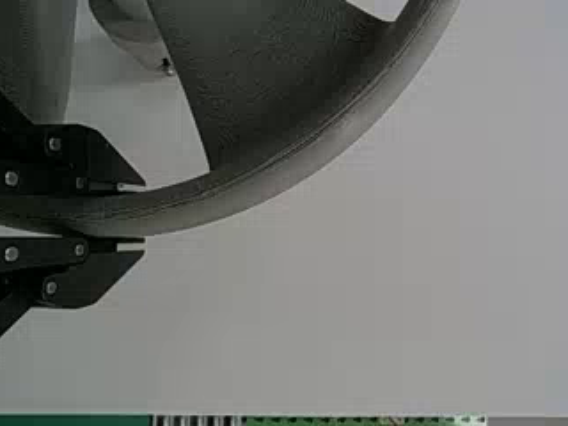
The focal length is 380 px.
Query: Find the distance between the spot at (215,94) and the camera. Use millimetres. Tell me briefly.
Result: The depth of the spot at (215,94) is 139mm.
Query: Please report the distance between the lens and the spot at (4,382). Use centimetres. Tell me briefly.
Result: The depth of the spot at (4,382) is 29.2cm.
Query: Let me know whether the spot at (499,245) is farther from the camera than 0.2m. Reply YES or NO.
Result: YES.
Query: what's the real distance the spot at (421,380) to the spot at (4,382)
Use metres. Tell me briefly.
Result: Measured point to point, the spot at (421,380) and the spot at (4,382) are 0.324m apart.
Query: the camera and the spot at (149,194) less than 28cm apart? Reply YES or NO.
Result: YES.
